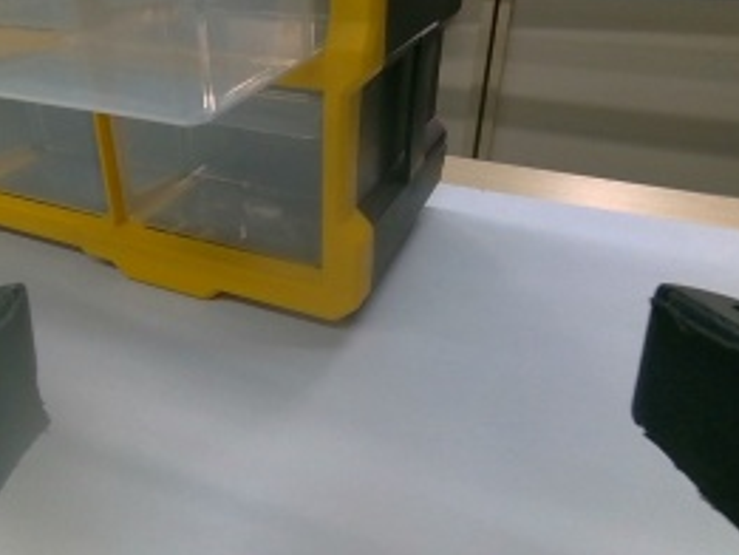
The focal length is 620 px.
i need the depth for the point at (706, 457)
Tell me briefly.
Estimated at 89 millimeters.
Please compare the point at (508, 52) and the point at (621, 496) and say which is nearer to the camera. Tell me briefly.
the point at (621, 496)
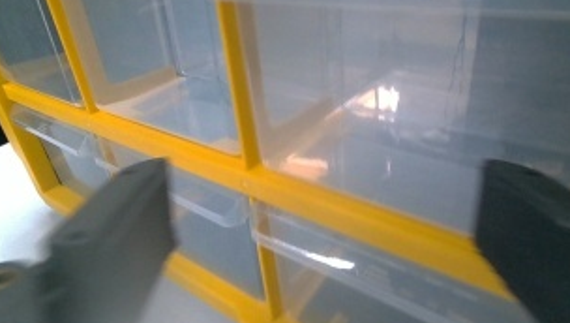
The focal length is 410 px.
i need the depth for the point at (25, 162)
Tell me briefly.
Estimated at 334 millimeters.
Please compare the point at (90, 47) and the point at (128, 233) and say which is nearer to the camera. Tell me briefly.
the point at (128, 233)
